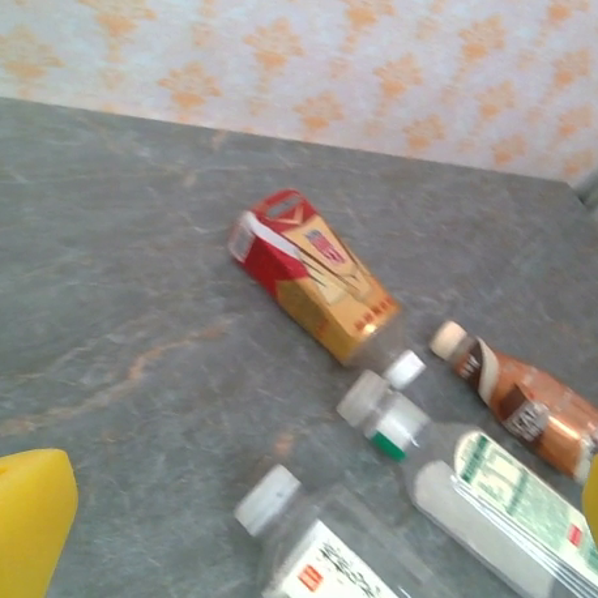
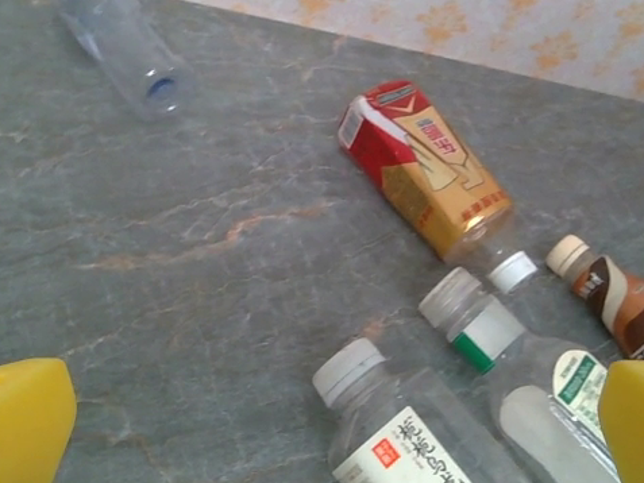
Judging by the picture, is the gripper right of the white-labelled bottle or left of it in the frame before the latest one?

Left

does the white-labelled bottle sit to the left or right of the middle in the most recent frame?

Right

